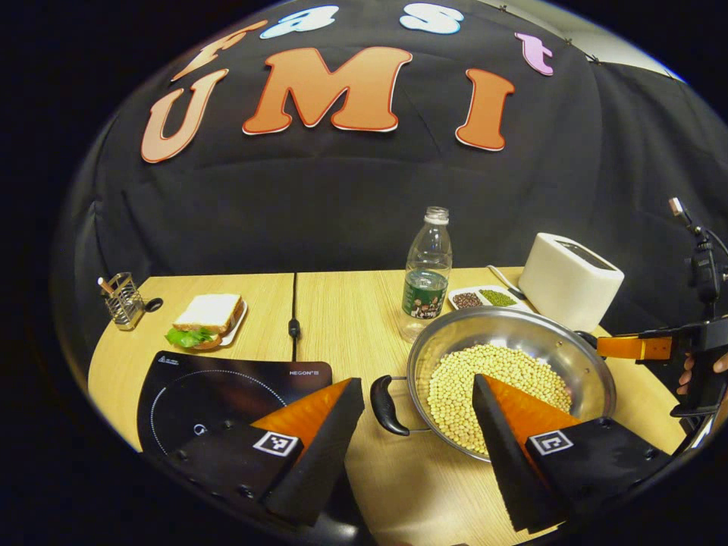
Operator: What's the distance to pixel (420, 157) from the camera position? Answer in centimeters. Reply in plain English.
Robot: It's about 50.9 cm away.
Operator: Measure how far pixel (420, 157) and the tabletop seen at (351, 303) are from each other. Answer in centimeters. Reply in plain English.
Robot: 41.3 cm or so.
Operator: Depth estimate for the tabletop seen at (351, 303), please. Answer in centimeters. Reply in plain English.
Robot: About 48.4 cm.
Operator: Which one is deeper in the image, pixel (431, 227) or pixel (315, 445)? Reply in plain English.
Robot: The more distant is pixel (431, 227).
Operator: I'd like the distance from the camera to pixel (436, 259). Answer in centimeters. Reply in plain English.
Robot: Maybe 31.9 cm.
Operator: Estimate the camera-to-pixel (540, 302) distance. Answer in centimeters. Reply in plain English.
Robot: Looks like 41.7 cm.
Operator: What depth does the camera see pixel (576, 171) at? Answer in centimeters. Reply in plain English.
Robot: 49.9 cm or so.
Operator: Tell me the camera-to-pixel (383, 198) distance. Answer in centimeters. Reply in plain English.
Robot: Maybe 57.3 cm.
